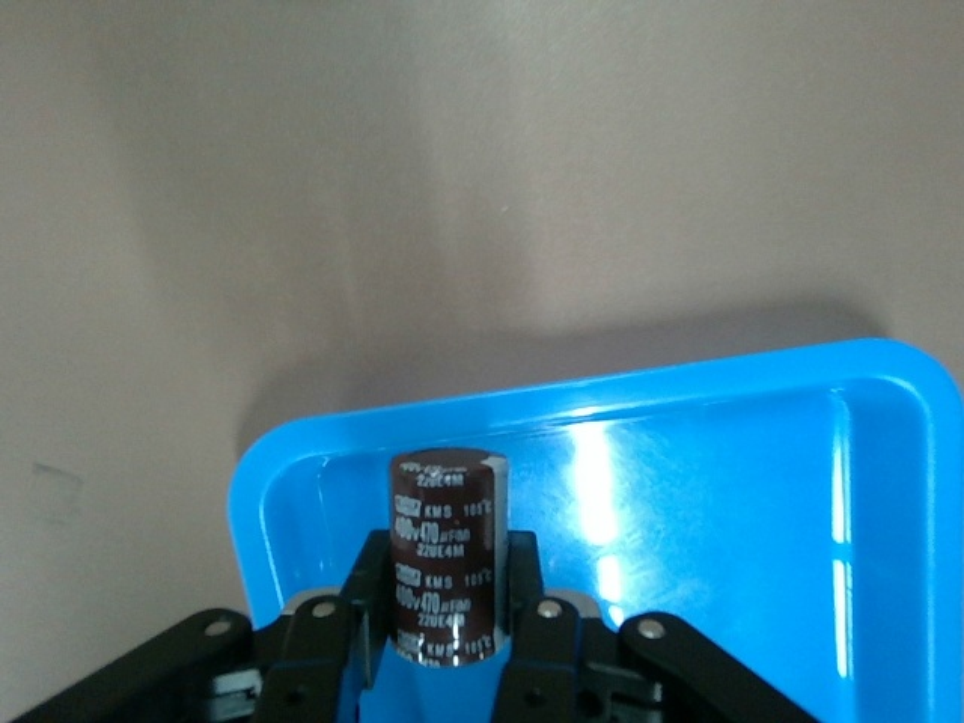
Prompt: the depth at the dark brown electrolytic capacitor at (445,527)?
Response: approximately 5.2 in

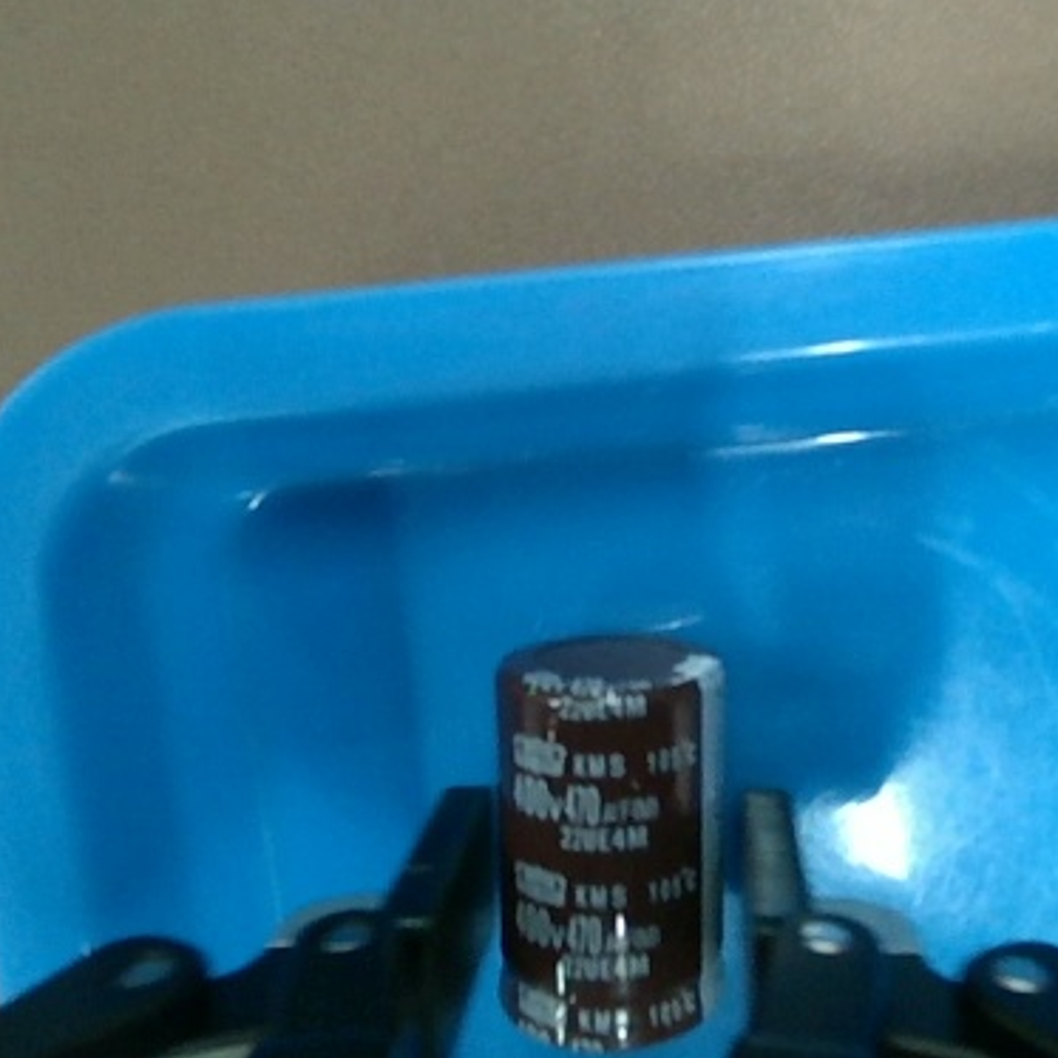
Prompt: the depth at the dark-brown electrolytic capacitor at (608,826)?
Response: approximately 5.0 in

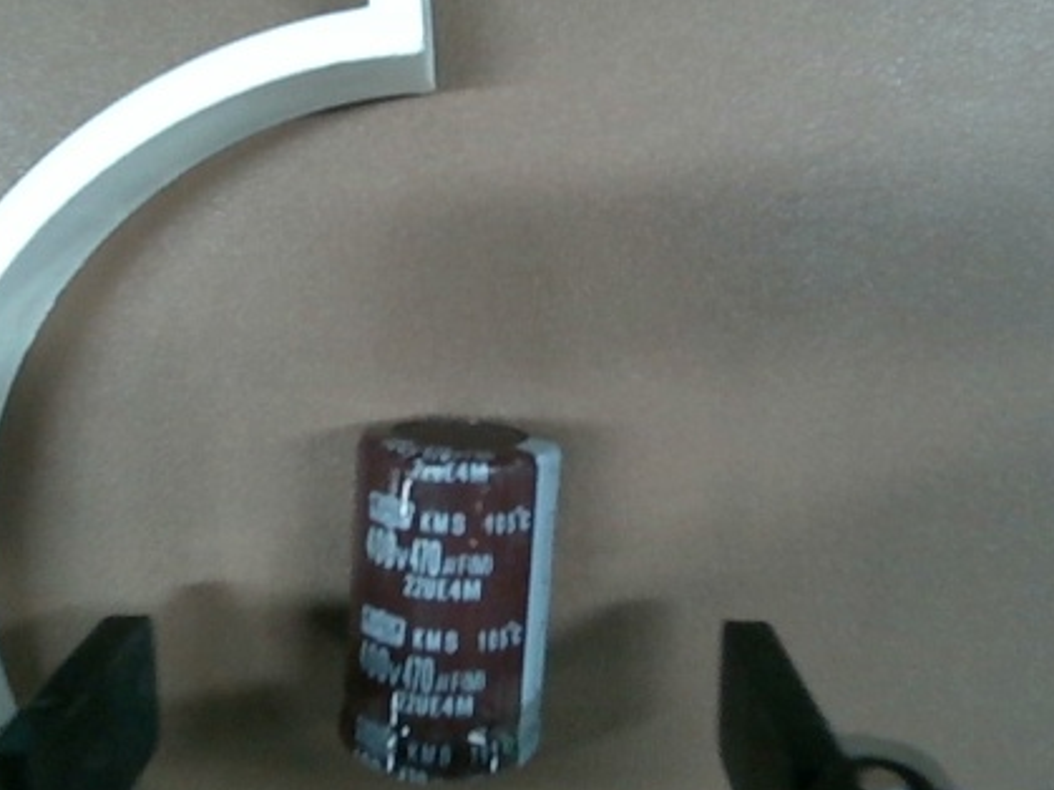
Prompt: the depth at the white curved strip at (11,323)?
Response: approximately 5.6 in

